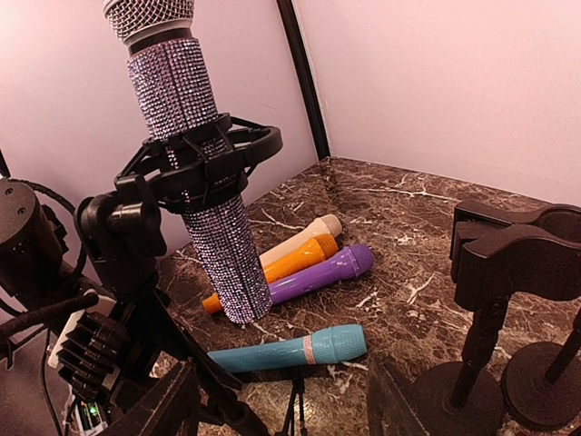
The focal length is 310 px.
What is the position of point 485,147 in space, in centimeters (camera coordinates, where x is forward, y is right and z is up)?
(54.8, 42.7, 14.9)

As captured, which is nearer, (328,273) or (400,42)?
(328,273)

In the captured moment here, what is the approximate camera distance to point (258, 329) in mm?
425

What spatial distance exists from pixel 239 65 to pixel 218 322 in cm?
59.9

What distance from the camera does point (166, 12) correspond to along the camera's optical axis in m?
0.121

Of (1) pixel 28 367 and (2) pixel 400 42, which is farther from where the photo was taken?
(2) pixel 400 42

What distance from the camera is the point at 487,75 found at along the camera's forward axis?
1.541ft

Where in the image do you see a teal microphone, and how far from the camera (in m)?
(300, 349), 0.338 m

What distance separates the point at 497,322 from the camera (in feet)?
0.525

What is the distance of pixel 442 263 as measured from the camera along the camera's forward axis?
0.431m

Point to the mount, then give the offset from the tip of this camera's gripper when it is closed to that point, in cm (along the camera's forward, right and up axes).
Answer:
(204, 158), offset (5.1, -3.8, 8.1)

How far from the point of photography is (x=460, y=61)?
496mm

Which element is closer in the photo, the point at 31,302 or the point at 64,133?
the point at 31,302

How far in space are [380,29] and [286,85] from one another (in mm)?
315

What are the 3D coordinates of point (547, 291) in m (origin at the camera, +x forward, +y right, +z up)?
(0.123, 0.145, -0.039)

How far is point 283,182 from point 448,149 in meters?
0.462

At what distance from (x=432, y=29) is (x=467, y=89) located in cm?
14.1

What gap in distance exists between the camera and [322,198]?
700mm

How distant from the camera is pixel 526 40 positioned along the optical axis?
370 mm
